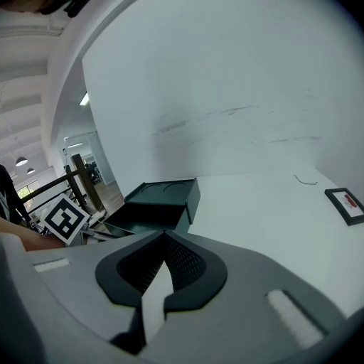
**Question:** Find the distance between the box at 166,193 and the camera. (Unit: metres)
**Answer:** Somewhere near 0.351 metres.

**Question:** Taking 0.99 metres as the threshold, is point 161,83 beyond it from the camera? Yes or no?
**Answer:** no

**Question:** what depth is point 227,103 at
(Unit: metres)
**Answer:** Maybe 0.377 metres.

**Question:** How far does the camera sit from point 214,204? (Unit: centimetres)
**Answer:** About 36.0 centimetres from the camera.

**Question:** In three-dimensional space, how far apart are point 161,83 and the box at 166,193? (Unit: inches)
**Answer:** Straight line: 20.8 inches.

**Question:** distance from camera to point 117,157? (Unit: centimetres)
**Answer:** 74.4 centimetres, roughly.

